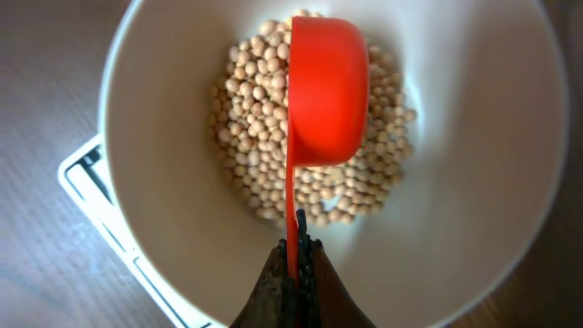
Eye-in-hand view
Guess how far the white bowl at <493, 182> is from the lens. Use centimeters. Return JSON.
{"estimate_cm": 12.8}
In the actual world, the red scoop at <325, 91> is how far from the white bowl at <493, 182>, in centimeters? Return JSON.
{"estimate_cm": 8.8}
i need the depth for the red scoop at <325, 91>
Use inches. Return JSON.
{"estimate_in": 4.0}
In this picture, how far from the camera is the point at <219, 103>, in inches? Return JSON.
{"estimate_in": 6.2}
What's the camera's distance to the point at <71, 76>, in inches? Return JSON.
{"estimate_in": 7.8}
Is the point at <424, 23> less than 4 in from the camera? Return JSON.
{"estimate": false}
